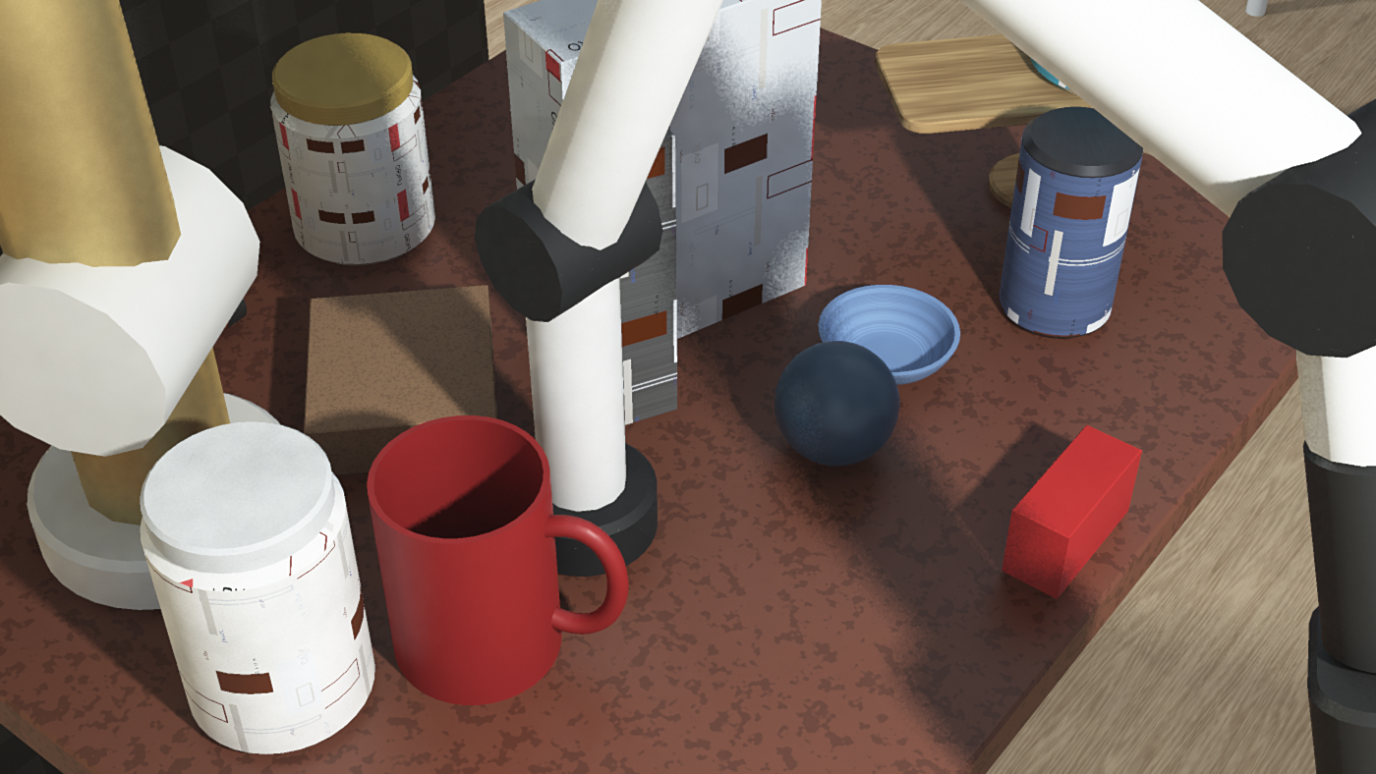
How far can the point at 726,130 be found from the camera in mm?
982

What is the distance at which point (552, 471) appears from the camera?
2.935ft

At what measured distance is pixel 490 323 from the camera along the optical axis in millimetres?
1042

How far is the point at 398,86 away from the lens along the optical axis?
3.438ft

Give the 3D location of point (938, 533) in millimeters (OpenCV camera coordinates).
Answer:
(130, 76, 943)

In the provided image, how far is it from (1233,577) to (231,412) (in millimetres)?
1216

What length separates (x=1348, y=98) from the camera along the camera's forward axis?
8.269ft

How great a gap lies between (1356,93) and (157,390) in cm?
212.1

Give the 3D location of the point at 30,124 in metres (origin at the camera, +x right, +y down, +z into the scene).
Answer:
(-0.269, -0.108, 0.744)

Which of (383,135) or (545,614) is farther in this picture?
(383,135)

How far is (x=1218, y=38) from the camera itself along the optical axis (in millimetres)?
542

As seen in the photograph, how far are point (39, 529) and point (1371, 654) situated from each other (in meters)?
0.63

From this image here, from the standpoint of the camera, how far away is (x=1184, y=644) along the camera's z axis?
1.79 meters

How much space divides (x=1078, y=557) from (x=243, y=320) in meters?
0.50

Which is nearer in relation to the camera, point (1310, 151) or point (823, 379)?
point (1310, 151)

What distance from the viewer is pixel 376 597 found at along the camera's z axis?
0.91m
